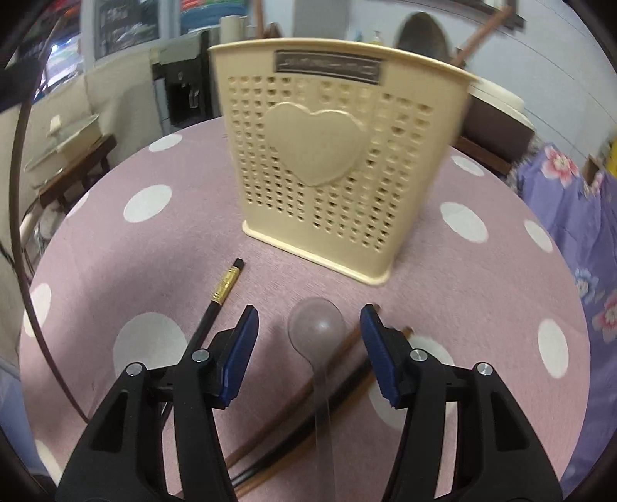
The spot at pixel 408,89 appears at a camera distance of 7 centimeters.
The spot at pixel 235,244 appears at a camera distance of 20 centimeters.
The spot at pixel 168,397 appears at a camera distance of 6 centimeters.
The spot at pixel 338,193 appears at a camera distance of 13 centimeters.
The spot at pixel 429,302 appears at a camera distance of 17 centimeters.
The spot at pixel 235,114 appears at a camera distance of 12 centimeters.
